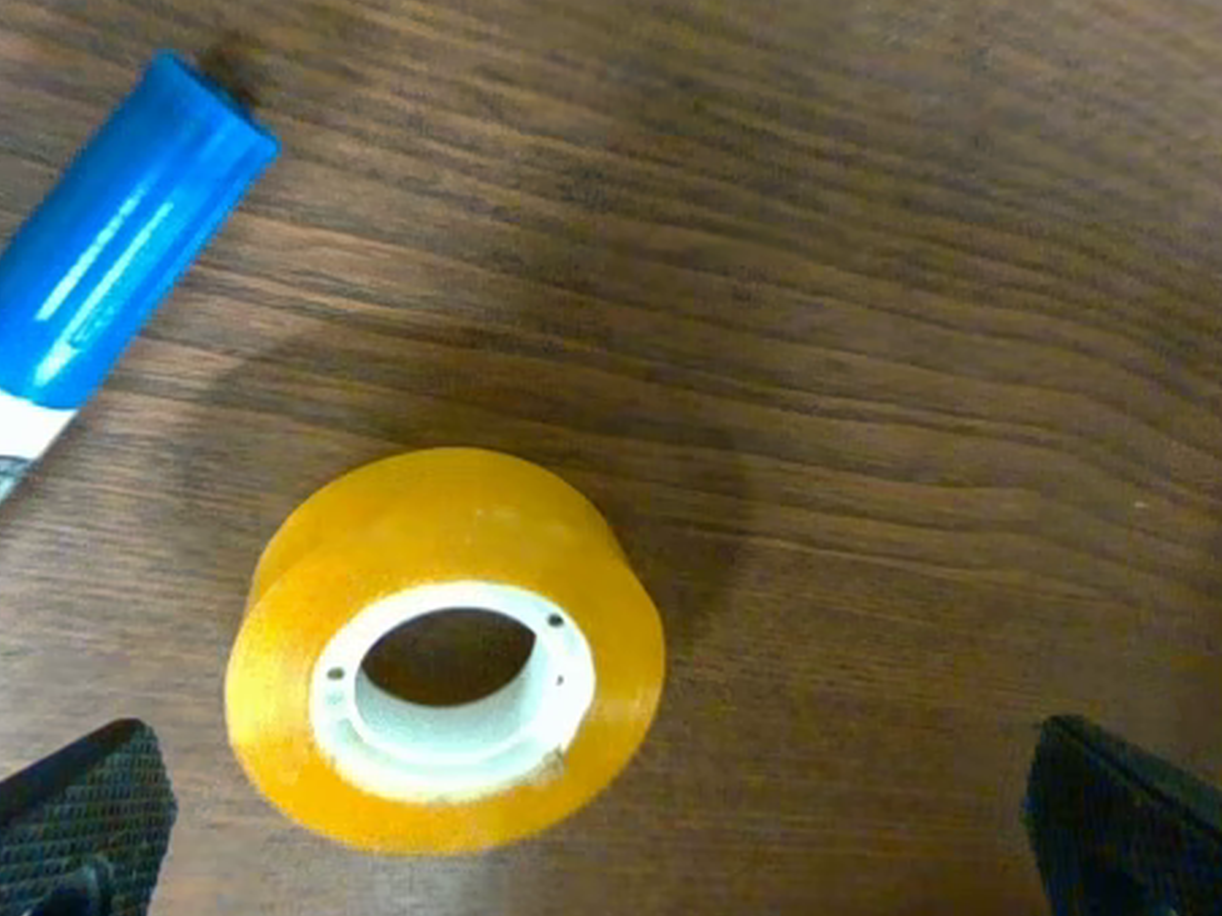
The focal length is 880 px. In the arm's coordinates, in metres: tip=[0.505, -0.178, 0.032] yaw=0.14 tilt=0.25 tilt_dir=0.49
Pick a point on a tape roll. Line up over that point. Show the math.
Tape roll: pixel (448, 649)
Spot straight below the gripper: (564, 654)
Error right in the picture: about -0.015 m
Error up in the picture: about -0.010 m
Picture right, in the arm's axes = (cos(yaw), sin(yaw)) = (cos(0.14), sin(0.14)) = (0.990, 0.140)
Picture up, in the arm's axes = (-sin(yaw), cos(yaw)) = (-0.140, 0.990)
Move = error right * picture right + error up * picture up = -0.015 * (0.990, 0.140) + (-0.010) * (-0.140, 0.990) = (-0.013, -0.012) m
Target = tip + move = (0.505, -0.178) + (-0.013, -0.012) = (0.492, -0.190) m
Length of the move = sqrt((-0.013)^2 + (-0.012)^2) = 0.018 m
Lined up already (within 0.02 m)? 0.018 < 0.02, so yes
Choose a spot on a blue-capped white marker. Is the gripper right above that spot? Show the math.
Blue-capped white marker: pixel (12, 426)
Spot straight below the gripper: (564, 654)
Error right in the picture: about -0.059 m
Error up in the picture: about 0.034 m
Picture right, in the arm's axes = (cos(yaw), sin(yaw)) = (cos(0.14), sin(0.14)) = (0.990, 0.140)
Picture up, in the arm's axes = (-sin(yaw), cos(yaw)) = (-0.140, 0.990)
Move = error right * picture right + error up * picture up = -0.059 * (0.990, 0.140) + 0.034 * (-0.140, 0.990) = (-0.063, 0.025) m
Target = tip + move = (0.505, -0.178) + (-0.063, 0.025) = (0.442, -0.153) m
Length of the move = sqrt((-0.063)^2 + 0.025^2) = 0.068 m
Lined up (within 0.02 m)? 0.068 >= 0.02, so no
